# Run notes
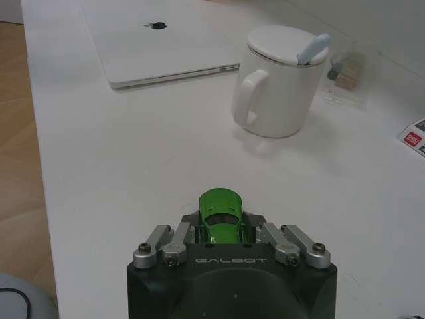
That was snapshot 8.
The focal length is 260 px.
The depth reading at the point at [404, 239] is 23.2cm.
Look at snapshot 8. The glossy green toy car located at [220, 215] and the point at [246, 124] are 12.5cm apart.
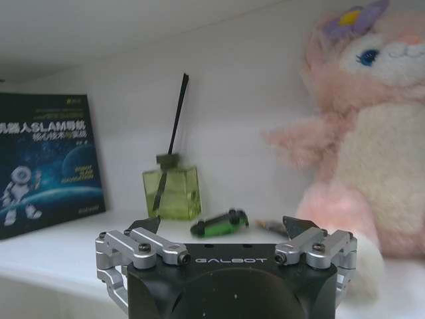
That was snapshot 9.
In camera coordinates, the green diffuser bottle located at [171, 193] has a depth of 35.7cm.
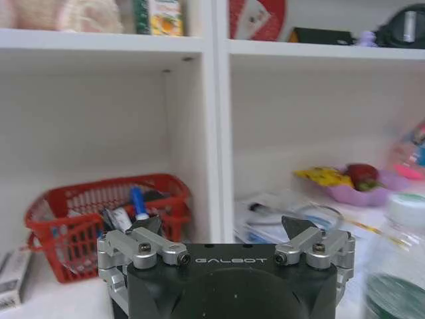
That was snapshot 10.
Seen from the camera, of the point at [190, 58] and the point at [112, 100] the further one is the point at [112, 100].
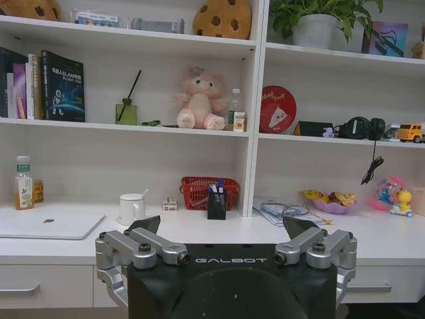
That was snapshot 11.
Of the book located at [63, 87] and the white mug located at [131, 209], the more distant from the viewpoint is the book.
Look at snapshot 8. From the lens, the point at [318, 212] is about 24.3cm away.
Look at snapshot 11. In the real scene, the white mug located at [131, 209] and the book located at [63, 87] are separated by 58.3cm, point to point.
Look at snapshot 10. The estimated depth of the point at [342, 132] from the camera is 75.8cm.
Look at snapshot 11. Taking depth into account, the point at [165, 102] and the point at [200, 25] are 35.8cm apart.
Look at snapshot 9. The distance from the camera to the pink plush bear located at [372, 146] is 20.4cm.
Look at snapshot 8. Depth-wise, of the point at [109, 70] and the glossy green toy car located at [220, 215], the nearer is the glossy green toy car located at [220, 215].
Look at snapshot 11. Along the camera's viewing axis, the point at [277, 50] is 101.2cm out.
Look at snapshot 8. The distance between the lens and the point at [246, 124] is 28.3cm.
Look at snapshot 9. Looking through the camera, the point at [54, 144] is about 42.1cm away.
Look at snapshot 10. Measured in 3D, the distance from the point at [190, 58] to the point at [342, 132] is 57.7cm.
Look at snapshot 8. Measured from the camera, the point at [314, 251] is 12.4cm away.
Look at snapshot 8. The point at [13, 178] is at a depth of 112.9cm.
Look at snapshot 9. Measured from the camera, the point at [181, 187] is 34.8cm away.
